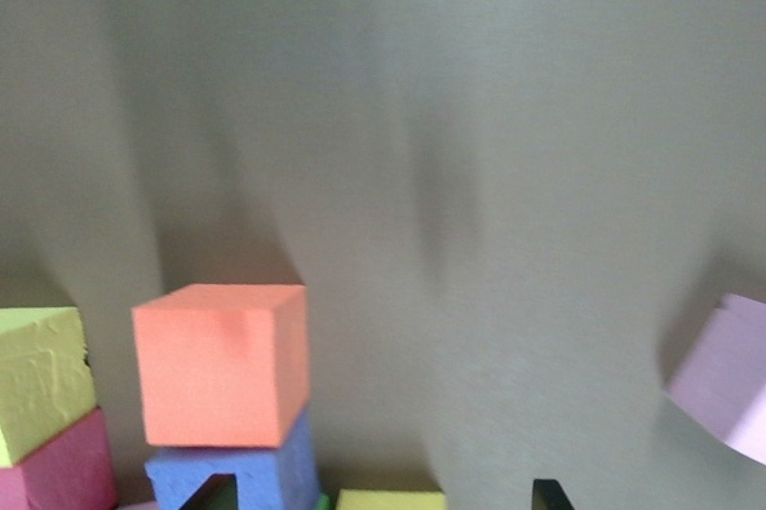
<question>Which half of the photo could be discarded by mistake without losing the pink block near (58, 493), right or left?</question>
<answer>Right.</answer>
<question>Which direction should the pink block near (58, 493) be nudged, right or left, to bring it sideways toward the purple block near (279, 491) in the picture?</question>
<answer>Right.</answer>
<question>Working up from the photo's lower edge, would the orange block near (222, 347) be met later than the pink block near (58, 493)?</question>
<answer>Yes.</answer>
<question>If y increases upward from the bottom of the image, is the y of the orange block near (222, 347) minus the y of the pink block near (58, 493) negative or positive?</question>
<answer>Positive.</answer>
